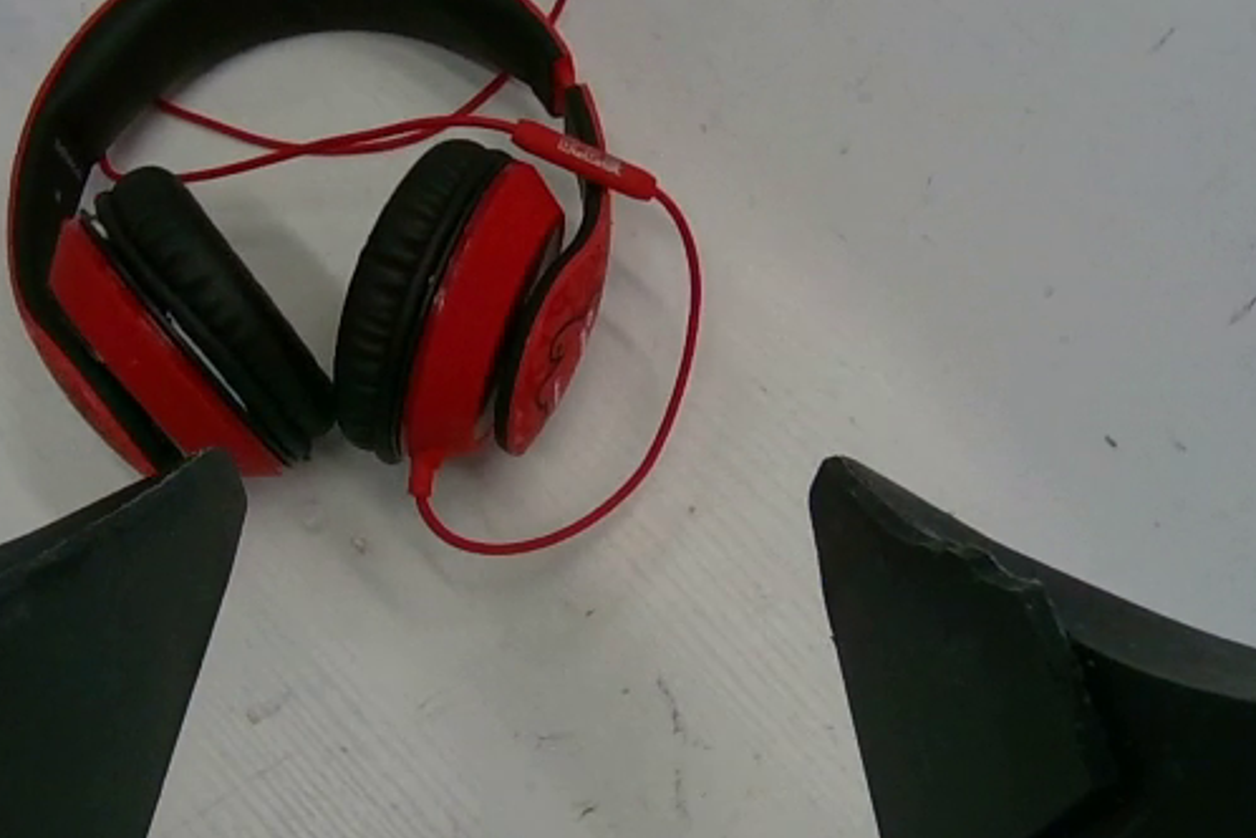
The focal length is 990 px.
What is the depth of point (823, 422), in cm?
31.0
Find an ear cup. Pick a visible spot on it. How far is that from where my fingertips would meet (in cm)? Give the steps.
Where the fingertips would meet: at (523, 481), depth ≈ 14.9 cm
Ear cup: at (165, 241), depth ≈ 23.5 cm
Forward = object depth - fingertip depth = 23.5 - 14.9 = 8.6 cm
Right of the fingertips ≈ -8.9 cm
Down from the fingertips ≈ -4.7 cm
Total distance = √(forward² + right² + down²) = √(8.6² + (-8.9)² + (-4.7)²) = 13.2 cm
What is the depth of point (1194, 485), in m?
0.305
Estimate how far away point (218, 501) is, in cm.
14.1
